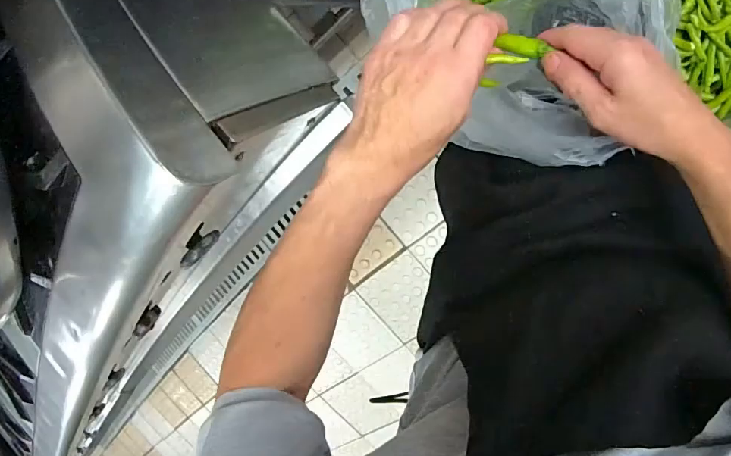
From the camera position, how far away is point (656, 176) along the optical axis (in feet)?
1.125

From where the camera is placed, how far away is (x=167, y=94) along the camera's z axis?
0.866 feet

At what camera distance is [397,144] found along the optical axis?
32.6 cm

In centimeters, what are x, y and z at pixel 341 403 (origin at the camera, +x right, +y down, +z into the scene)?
(-10.4, 60.5, 155.5)

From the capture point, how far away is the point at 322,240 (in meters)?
0.338

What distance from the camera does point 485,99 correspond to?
0.390 metres

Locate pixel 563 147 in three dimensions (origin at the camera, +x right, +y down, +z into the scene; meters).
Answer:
(0.153, -0.065, 0.341)

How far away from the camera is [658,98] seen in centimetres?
25.1

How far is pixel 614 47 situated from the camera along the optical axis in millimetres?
265

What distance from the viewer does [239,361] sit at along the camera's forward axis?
1.130 ft

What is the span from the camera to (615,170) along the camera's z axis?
1.182 feet
